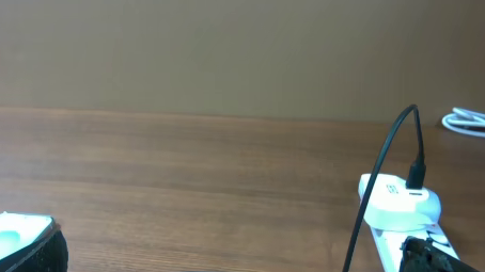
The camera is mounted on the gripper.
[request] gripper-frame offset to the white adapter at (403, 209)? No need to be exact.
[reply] It's 16 cm to the right, 13 cm down and 19 cm forward.
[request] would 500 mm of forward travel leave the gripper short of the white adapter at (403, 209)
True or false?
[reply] false
